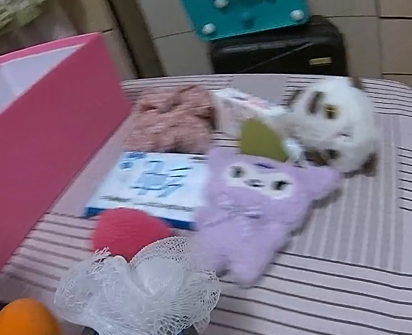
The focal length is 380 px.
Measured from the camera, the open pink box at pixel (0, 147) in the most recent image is 292 millimetres away.
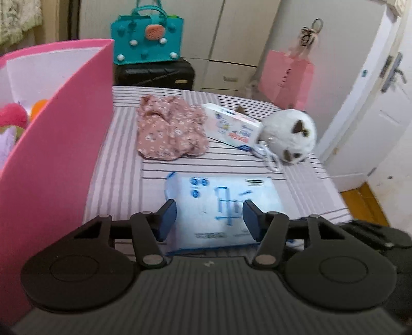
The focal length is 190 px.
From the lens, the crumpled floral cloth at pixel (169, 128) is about 210 millimetres away.
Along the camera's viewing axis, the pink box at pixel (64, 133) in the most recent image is 105 millimetres out.
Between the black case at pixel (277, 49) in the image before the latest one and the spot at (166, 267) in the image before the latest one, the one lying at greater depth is the black case at pixel (277, 49) in the image before the latest one.
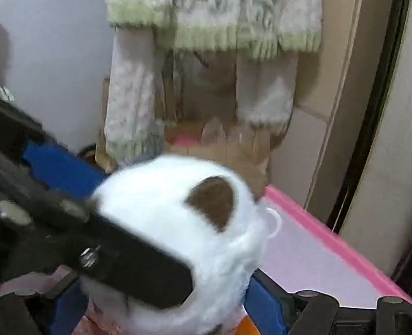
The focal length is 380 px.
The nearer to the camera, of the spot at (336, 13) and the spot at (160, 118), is the spot at (336, 13).
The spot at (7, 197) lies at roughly 77 millimetres from the camera.
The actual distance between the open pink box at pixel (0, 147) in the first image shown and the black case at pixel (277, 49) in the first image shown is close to 750 millimetres.
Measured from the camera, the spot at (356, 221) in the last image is 1024 millimetres away.
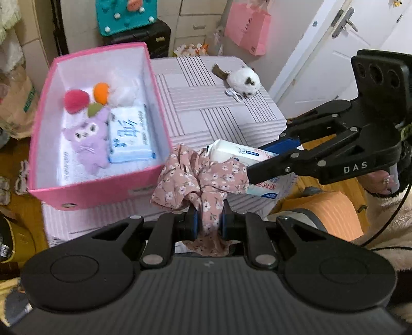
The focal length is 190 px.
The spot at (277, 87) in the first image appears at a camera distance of 430 millimetres.
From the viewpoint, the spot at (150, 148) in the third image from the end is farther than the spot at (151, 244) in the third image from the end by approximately 132 millimetres.
